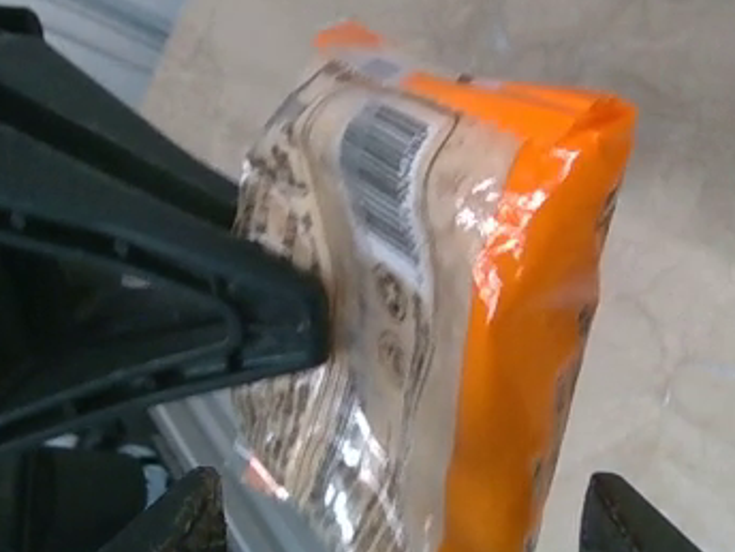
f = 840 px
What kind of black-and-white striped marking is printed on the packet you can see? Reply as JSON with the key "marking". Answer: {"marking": "barcode"}
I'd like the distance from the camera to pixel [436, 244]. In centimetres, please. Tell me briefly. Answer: I'd estimate 9.3 centimeters.
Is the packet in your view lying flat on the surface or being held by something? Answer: Held by a black gripper
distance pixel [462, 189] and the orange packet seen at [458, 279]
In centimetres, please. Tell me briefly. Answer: Close to 1.0 centimeters.
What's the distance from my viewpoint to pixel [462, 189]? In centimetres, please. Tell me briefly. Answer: I'd say 8.8 centimeters.
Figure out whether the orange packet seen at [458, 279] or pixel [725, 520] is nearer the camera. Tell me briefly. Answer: The orange packet seen at [458, 279] is closer to the camera.
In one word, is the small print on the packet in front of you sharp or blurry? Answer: Blurry
